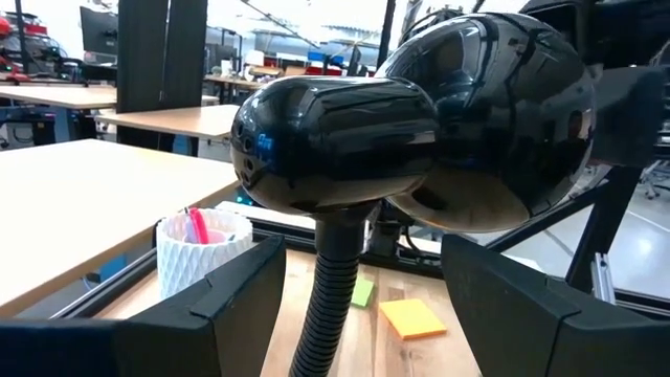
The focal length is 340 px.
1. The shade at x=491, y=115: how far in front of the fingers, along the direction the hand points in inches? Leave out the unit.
1.1
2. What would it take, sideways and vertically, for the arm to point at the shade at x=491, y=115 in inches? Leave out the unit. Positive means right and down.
1.8, -1.5
